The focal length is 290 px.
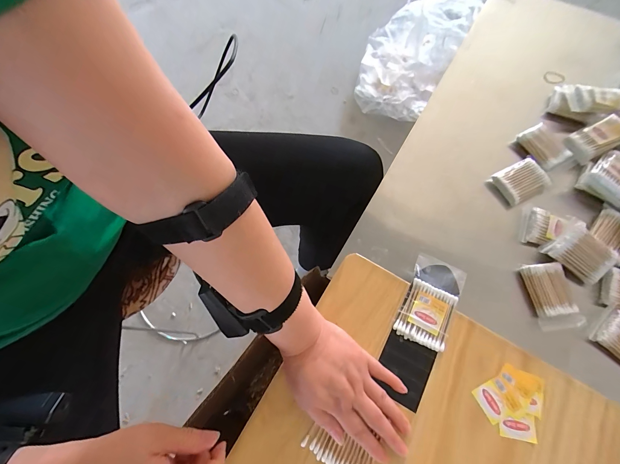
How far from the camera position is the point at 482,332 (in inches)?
14.44

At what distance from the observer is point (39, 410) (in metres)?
0.29

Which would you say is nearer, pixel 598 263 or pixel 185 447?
pixel 185 447

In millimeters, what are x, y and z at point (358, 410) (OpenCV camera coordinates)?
(53, 194, 317)

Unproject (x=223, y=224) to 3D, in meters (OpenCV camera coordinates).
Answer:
(-0.057, -0.005, 0.195)

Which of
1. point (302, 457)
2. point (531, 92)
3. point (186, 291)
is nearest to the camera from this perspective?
point (302, 457)

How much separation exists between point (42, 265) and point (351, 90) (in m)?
1.13

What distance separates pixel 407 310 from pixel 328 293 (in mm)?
104

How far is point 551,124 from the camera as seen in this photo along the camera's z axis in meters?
0.56

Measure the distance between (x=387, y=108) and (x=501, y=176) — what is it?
703mm

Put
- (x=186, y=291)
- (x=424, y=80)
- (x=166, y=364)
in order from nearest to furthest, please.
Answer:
1. (x=166, y=364)
2. (x=186, y=291)
3. (x=424, y=80)

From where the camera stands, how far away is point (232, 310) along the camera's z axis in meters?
0.30

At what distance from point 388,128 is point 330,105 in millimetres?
282

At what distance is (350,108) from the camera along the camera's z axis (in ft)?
3.76

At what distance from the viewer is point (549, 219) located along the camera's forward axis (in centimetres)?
44.7

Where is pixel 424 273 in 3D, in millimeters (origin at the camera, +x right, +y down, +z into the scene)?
(154, 56, 394)

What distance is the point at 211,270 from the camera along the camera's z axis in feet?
0.77

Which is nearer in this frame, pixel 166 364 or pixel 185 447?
pixel 185 447

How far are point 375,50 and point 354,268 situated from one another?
1.17 m

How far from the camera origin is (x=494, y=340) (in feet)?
1.19

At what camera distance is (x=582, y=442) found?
1.066 feet

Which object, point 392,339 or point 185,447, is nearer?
point 185,447

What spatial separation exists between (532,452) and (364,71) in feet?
3.95
